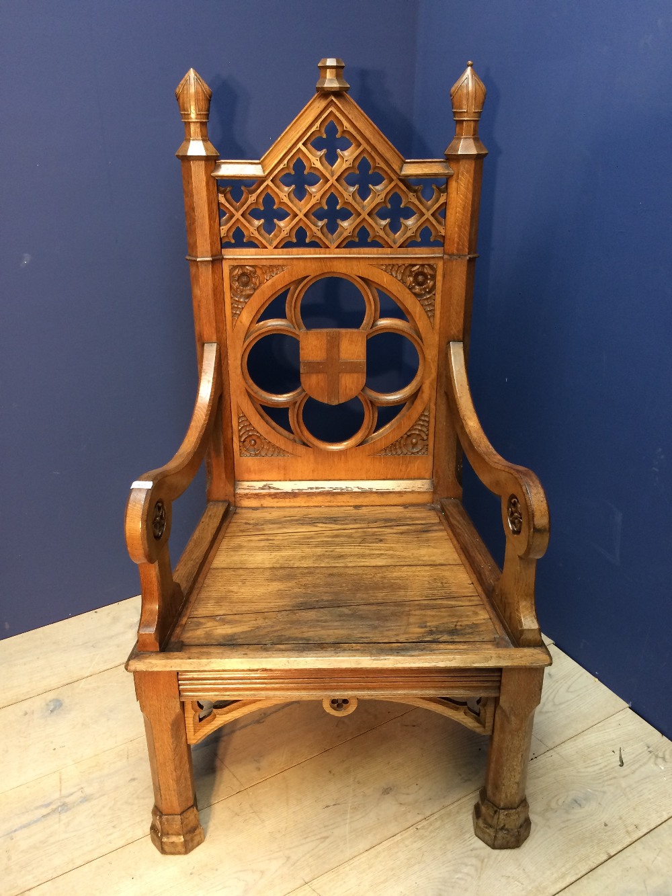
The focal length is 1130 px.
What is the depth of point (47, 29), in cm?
221.7
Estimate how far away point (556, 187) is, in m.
2.28
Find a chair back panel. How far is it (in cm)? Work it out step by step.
Position in the image: (317, 242)
Edge pixels: (321, 62), (343, 478)
Apparent size = sqrt((343 - 321)^2 + (478 - 62)^2) = 417 px
Physical size: about 81.7 cm
Distance = focal length * physical size / apparent size = 1130 * 81.7 / 417 = 221.4 cm
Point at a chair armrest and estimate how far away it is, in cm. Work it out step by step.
Position in the image: (160, 509)
Edge pixels: (139, 646), (209, 342)
Apparent size = sqrt((209 - 139)^2 + (646 - 342)^2) = 312 px
Physical size: about 51.8 cm
Distance = focal length * physical size / apparent size = 1130 * 51.8 / 312 = 187.6 cm
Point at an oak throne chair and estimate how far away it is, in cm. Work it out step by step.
Position in the image: (314, 500)
Edge pixels: (330, 59), (341, 710)
Apparent size = sqrt((341 - 330)^2 + (710 - 59)^2) = 651 px
Physical size: about 123.1 cm
Distance = focal length * physical size / apparent size = 1130 * 123.1 / 651 = 213.7 cm
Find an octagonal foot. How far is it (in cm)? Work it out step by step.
Position in the image: (176, 831)
Edge pixels: (150, 833), (203, 831)
Apparent size = sqrt((203 - 150)^2 + (833 - 831)^2) = 53 px
Physical size: about 9.4 cm
Distance = focal length * physical size / apparent size = 1130 * 9.4 / 53 = 200.4 cm
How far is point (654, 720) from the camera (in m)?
2.29
